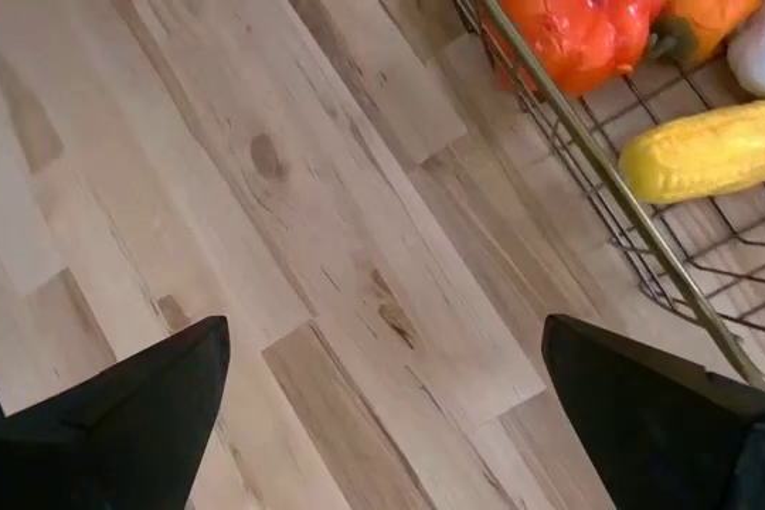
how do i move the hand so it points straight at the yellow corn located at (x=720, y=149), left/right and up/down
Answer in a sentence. Move 6.2 inches to the right and 1.1 inches up.
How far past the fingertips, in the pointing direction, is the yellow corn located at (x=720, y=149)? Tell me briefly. The yellow corn located at (x=720, y=149): 4.5 inches.
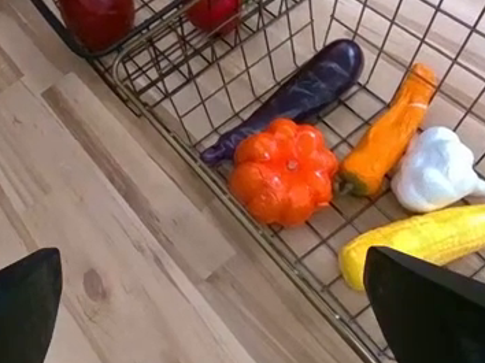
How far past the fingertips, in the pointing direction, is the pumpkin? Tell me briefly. The pumpkin: 8.4 inches.
